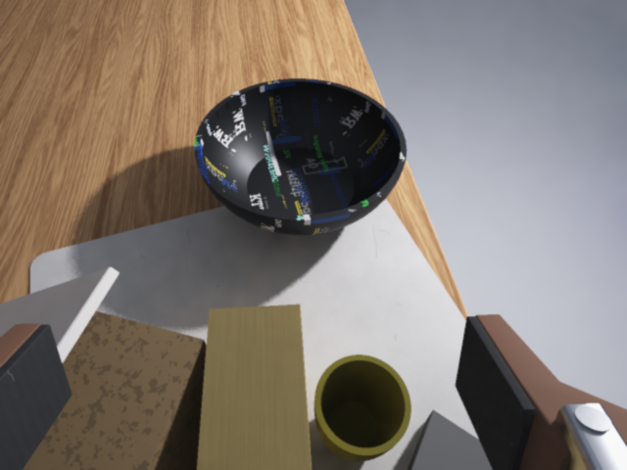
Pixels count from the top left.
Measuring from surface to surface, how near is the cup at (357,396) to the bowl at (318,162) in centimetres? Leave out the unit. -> 9.9
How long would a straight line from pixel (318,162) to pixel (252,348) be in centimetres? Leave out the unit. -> 24.2
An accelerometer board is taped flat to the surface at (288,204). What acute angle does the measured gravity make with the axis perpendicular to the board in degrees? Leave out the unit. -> 0
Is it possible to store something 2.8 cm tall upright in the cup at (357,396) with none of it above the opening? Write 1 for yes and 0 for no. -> 1
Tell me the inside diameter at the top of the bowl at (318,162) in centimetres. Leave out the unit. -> 16.1
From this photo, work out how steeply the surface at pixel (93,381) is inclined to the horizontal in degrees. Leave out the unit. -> 0
